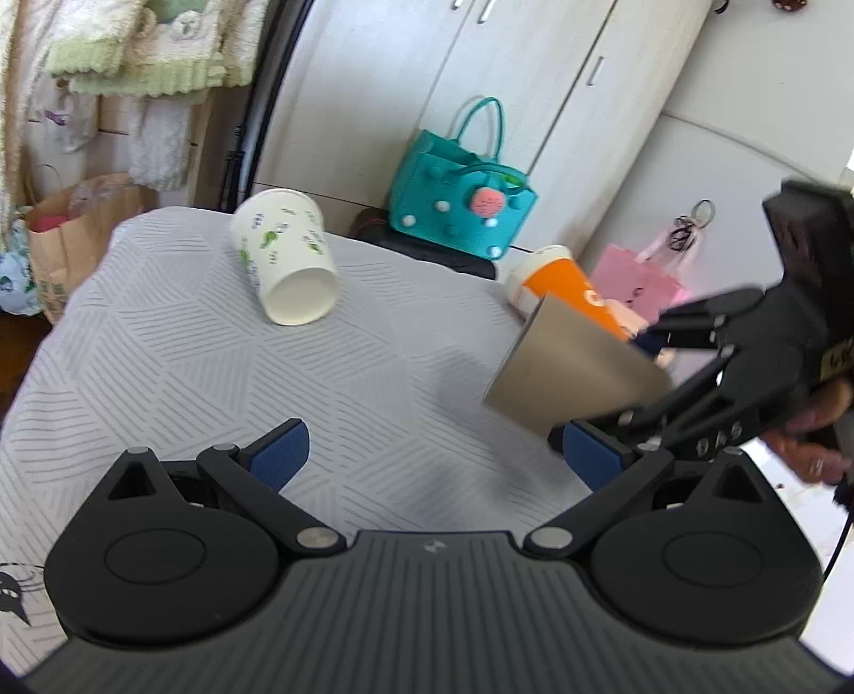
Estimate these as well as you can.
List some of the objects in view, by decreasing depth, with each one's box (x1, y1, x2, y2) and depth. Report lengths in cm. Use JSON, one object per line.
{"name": "pink bag", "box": [590, 200, 714, 323], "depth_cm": 95.1}
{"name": "white wardrobe", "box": [255, 0, 711, 253], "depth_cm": 88.6}
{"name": "teal handbag", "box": [389, 97, 537, 260], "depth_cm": 80.4}
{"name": "orange paper cup", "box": [505, 245, 628, 341], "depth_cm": 37.2}
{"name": "white paper cup", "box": [231, 189, 339, 326], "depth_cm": 24.0}
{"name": "brown paper bag", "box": [484, 294, 671, 437], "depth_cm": 19.7}

